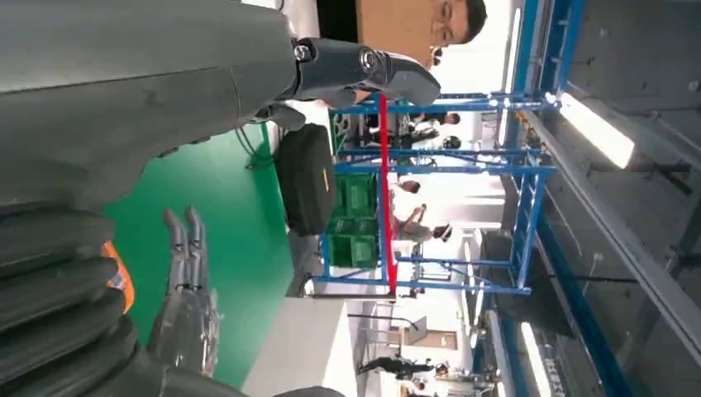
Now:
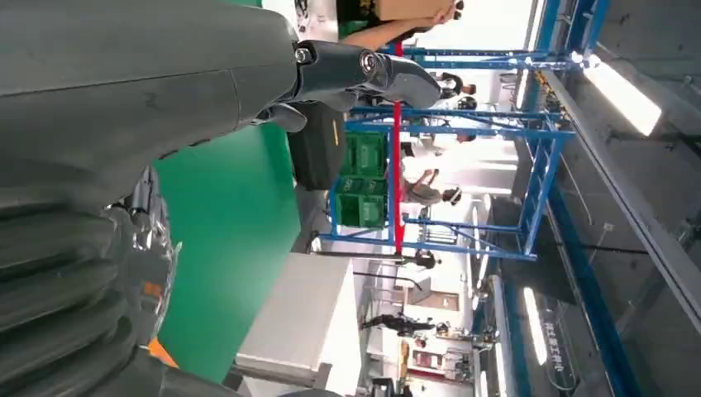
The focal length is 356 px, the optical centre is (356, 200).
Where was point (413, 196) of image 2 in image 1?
[404, 234]
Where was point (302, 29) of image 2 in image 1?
hidden
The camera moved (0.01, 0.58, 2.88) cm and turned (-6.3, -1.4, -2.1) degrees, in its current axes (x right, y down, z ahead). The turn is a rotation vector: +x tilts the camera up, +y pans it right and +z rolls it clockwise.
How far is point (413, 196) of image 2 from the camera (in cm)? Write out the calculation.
In image 1: (404, 234)
Lens distortion: small
Corrected for the turn = (404, 234) rotated by (6.3, 1.4, 2.1) degrees = (412, 197)
Parallax in x = 412 - 413 = -1 px, too small to triangulate
Depth ≈ 399.0 cm
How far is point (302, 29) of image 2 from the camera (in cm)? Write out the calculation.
In image 1: hidden, so can't triangulate
Depth ≈ 84.3 cm
